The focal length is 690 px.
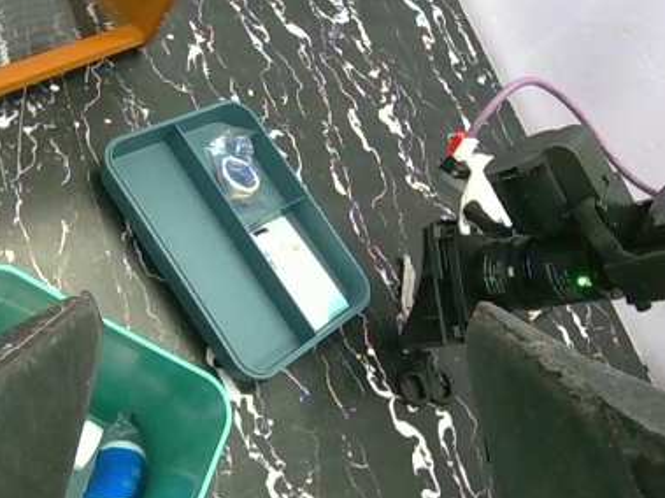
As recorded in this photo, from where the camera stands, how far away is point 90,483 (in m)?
0.393

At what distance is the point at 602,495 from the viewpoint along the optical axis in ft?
0.286

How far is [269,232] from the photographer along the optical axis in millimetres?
586

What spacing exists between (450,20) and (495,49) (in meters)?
0.101

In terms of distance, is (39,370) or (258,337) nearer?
(39,370)

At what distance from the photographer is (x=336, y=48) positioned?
752 mm

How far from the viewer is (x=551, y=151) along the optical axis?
0.442 m

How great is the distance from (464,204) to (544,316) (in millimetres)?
256

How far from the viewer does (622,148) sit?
0.860m

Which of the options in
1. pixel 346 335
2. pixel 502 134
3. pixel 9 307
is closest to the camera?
pixel 9 307

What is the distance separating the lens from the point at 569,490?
0.097 m

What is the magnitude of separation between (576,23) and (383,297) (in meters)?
0.492

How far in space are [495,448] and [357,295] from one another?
467 millimetres

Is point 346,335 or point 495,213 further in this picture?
point 346,335

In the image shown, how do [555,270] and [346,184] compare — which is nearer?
[555,270]

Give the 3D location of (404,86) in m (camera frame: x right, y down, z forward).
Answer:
(0.082, -0.187, 0.791)

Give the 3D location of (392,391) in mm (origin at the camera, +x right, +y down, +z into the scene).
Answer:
(50, 121, 593)

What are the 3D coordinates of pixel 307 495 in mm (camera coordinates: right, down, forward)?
(-19, 180, 509)

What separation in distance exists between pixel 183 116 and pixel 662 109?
1.883ft

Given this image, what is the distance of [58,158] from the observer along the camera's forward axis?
1.660 feet

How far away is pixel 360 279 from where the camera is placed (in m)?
0.593

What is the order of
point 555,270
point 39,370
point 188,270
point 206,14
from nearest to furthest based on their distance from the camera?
point 39,370 → point 555,270 → point 188,270 → point 206,14

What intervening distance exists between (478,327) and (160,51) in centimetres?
53.7
